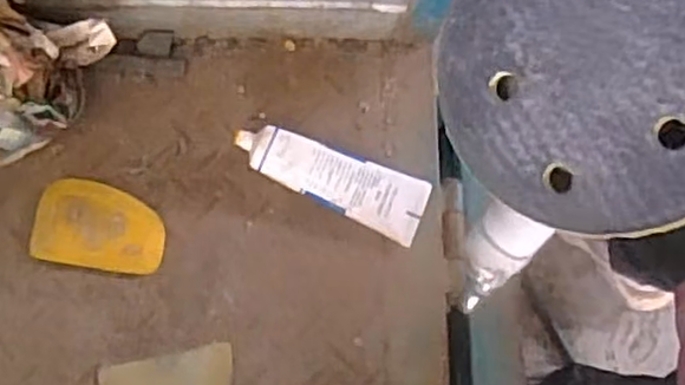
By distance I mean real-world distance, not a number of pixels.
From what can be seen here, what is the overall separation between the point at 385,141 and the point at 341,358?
0.172 m

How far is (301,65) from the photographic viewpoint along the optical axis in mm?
640

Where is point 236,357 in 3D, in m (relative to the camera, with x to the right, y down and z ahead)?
(-0.079, 0.121, 0.568)

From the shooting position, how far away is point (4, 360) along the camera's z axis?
1.821 feet

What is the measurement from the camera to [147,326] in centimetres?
57.2

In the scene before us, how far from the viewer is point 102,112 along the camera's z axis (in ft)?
2.003

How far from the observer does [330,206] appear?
0.594 metres

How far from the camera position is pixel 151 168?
0.602 meters

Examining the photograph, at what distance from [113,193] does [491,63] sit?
1.226 feet

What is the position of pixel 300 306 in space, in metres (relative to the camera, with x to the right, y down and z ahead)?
(-0.033, 0.085, 0.585)

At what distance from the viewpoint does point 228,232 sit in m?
0.591

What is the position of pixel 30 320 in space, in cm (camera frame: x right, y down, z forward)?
(-23.5, 9.6, 56.5)

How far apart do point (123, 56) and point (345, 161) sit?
200mm

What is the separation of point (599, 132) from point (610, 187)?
1.9 centimetres

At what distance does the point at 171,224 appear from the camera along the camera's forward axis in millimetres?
591

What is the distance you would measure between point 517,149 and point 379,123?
0.336 meters

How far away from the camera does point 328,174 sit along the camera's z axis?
59.0cm
